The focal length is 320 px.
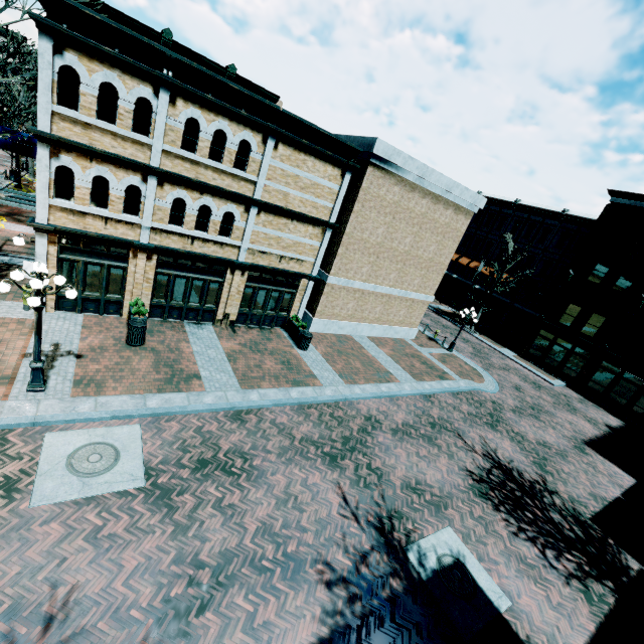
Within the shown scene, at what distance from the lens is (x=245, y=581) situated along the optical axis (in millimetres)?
6598

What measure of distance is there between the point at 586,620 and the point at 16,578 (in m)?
12.9

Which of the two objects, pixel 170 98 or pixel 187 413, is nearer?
pixel 187 413

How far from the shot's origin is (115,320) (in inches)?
520

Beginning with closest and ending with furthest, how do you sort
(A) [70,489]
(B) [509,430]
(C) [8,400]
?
(A) [70,489] → (C) [8,400] → (B) [509,430]

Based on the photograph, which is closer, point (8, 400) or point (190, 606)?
point (190, 606)

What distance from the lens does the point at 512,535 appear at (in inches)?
399

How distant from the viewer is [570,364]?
89.0 ft

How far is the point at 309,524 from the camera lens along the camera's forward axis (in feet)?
26.8

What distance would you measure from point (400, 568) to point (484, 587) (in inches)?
91.7

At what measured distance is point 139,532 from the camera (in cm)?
674

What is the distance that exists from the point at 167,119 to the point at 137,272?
18.6 ft

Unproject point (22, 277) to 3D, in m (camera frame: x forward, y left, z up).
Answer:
(7.59, 7.05, 1.05)

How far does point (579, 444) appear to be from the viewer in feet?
58.1

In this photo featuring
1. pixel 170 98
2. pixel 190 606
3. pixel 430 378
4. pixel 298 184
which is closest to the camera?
pixel 190 606

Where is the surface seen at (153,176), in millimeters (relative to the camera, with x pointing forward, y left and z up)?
(11594, 6069, 5235)

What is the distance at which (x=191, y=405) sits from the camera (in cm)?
1033

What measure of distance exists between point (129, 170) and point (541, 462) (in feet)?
68.1

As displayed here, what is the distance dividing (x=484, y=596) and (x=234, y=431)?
310 inches

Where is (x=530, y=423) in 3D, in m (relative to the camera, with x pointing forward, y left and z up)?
(18.06, -11.71, -5.67)

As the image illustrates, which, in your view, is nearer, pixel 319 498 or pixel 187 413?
pixel 319 498

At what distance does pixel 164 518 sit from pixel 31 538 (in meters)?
2.27

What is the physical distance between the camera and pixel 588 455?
1686cm
